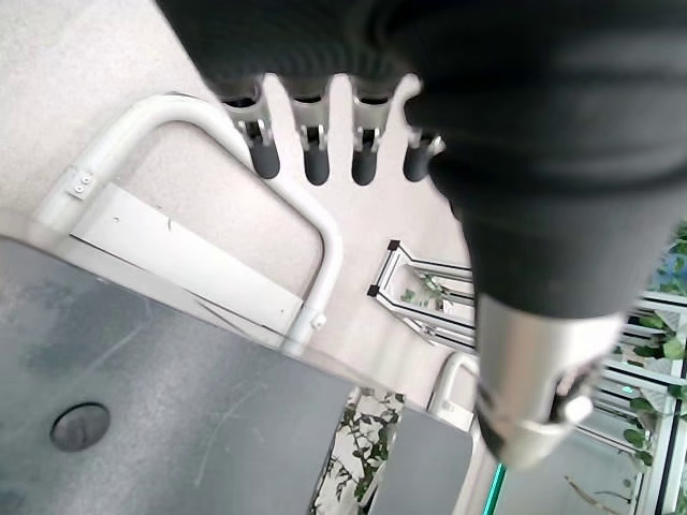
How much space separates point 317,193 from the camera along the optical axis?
0.99 meters

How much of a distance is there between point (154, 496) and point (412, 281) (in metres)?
1.21

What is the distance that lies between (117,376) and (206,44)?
0.19 m

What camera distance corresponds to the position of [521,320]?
69 millimetres

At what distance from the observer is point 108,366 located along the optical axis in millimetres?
189

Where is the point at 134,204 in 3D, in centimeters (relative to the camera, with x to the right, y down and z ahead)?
(-39.8, -13.0, 62.0)

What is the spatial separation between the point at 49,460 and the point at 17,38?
658 mm

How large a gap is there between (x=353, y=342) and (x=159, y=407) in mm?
941

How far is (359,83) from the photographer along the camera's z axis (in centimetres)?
14.1

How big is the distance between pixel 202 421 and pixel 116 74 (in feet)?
2.15

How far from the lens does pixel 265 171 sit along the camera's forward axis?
198mm

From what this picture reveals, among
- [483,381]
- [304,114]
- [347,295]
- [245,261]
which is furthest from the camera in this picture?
[347,295]

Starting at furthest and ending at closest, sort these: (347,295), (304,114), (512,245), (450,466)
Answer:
(347,295)
(450,466)
(304,114)
(512,245)

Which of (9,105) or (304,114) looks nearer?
(304,114)

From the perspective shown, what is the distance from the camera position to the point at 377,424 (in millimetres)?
379

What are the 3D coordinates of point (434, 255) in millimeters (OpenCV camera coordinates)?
(391, -84, 1498)

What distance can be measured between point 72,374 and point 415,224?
1306mm

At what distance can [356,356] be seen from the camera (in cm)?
114.6

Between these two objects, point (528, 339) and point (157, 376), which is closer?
point (528, 339)

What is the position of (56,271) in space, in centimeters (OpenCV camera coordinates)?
(-14.9, -0.1, 16.9)

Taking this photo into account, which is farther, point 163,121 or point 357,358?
point 357,358

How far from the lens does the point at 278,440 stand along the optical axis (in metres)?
0.28

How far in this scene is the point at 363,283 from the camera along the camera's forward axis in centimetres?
115.7
